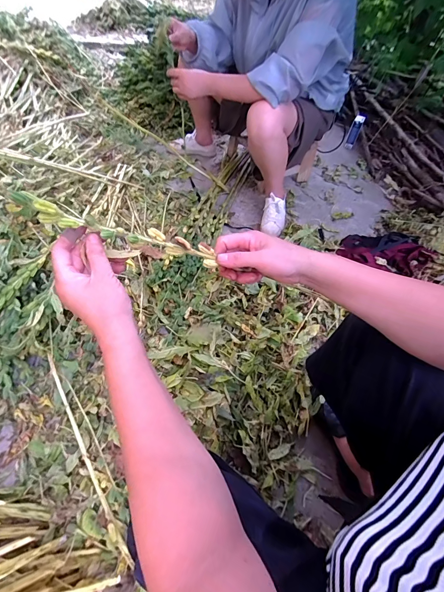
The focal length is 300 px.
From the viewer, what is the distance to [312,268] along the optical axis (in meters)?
0.380

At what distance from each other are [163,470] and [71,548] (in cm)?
47.9

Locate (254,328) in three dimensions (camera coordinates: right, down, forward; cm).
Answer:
(8.3, 8.3, 80.5)

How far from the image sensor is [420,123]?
118.6 centimetres

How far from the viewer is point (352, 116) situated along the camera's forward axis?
1.380m

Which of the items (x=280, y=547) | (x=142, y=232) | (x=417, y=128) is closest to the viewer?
(x=280, y=547)

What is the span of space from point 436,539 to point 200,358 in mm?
534

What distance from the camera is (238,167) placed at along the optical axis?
3.880 feet

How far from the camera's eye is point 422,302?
356 millimetres

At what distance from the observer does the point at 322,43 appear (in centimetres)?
70.6

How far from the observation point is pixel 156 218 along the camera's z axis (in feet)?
3.377

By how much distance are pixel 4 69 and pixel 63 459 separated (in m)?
1.435

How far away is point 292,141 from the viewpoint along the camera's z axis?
35.08 inches

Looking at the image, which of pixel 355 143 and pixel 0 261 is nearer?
pixel 0 261

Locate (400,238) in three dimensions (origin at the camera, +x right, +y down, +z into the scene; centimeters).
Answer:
(54.3, -17.9, 95.0)

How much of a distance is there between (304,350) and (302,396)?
0.408ft

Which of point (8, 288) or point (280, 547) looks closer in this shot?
point (280, 547)

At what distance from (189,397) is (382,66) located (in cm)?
146.4

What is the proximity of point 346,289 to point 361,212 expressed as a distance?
2.851 feet

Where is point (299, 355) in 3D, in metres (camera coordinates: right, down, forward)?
(0.206, 0.156, 0.832)

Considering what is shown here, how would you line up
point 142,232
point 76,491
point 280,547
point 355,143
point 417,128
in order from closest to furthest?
1. point 280,547
2. point 76,491
3. point 142,232
4. point 417,128
5. point 355,143

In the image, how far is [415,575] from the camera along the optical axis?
0.667ft

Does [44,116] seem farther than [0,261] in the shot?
Yes
